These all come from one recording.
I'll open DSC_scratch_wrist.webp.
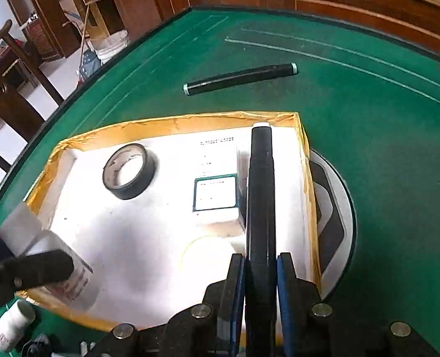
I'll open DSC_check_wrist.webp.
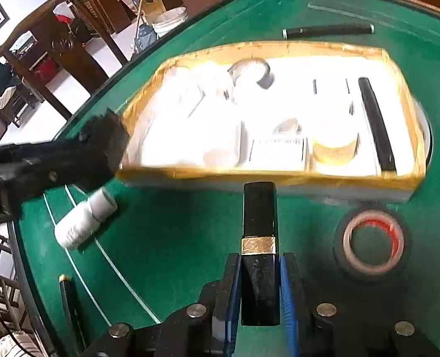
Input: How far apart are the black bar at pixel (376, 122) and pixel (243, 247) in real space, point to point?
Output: It's about 18.0 centimetres.
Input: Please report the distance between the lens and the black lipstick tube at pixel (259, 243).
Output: It's 11.7 centimetres away.
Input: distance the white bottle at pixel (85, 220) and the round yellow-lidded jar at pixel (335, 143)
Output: That's roughly 25.1 centimetres.
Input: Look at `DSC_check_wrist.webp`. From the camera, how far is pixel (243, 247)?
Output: Pixel (243, 247) sits about 11.7 centimetres away.
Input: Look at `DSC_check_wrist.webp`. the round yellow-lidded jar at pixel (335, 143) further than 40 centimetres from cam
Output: No
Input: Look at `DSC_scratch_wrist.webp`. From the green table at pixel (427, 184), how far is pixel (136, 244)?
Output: It comes to 28.4 centimetres.
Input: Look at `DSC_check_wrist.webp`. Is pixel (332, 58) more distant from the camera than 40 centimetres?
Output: No
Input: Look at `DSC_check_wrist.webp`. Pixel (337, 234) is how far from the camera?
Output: Maybe 16.8 centimetres.
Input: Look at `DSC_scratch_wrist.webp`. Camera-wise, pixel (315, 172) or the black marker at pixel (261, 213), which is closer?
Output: the black marker at pixel (261, 213)
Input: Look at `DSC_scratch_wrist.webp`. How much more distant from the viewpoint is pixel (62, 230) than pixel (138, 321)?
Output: by 7.1 centimetres
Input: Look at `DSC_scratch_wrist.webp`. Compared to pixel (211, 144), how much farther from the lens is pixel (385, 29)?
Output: 54.8 centimetres more distance.
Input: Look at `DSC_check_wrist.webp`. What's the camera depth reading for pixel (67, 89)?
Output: Roughly 256.4 centimetres.
